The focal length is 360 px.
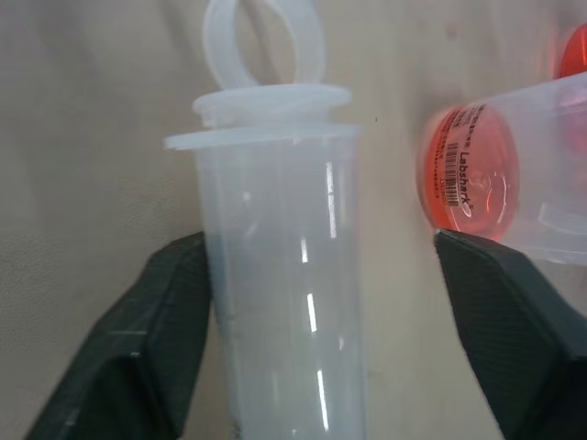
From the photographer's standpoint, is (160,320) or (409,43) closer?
(160,320)

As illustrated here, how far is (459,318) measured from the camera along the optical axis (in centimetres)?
8.5

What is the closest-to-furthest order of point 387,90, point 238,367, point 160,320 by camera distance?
1. point 160,320
2. point 238,367
3. point 387,90

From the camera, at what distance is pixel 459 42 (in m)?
0.153

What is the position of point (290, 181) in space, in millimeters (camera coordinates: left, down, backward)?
(1, -9, -79)

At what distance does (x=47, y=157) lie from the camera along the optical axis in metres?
0.079

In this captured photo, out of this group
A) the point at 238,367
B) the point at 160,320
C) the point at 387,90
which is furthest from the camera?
the point at 387,90

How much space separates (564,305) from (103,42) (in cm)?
11.0

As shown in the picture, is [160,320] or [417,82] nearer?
[160,320]

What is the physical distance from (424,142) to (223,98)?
0.295 feet

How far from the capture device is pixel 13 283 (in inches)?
3.01

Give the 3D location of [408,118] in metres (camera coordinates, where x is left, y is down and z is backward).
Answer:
(-0.043, -0.040, -0.136)

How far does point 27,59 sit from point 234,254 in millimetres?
62

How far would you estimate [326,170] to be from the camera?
0.080 meters

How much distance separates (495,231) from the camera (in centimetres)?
13.1

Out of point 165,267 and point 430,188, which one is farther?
point 430,188

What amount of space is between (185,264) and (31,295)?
3.5 centimetres

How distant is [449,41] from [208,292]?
14.1 centimetres

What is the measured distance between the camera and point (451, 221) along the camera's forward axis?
13.8 centimetres

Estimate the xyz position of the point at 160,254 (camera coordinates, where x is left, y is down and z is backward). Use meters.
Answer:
(0.031, 0.007, -0.083)

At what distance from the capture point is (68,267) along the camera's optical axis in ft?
0.264

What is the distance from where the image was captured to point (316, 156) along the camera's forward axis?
0.258 feet

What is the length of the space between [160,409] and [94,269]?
0.120ft
